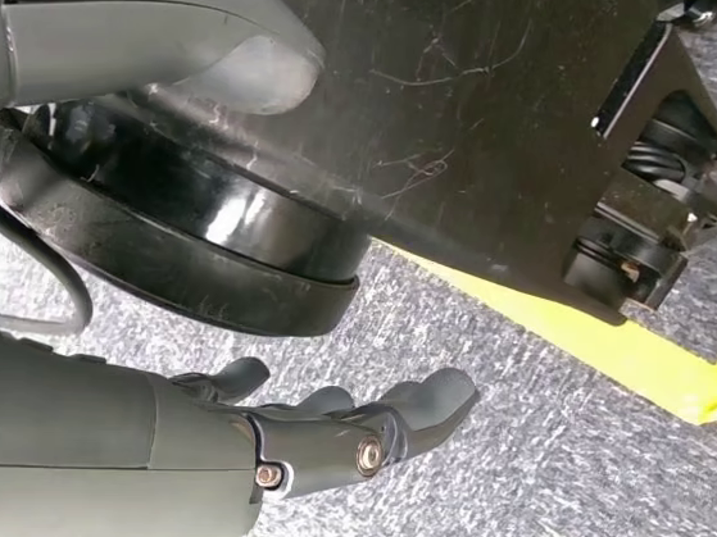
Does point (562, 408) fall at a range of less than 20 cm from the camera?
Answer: No.
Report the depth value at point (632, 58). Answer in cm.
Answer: About 16.6 cm from the camera.
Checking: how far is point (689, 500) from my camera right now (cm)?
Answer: Roughly 48.7 cm from the viewpoint.
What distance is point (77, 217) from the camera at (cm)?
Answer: Estimated at 13.0 cm.
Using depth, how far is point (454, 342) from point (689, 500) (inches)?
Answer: Best guess: 9.1 in.
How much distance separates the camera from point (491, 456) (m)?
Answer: It's about 0.551 m away.
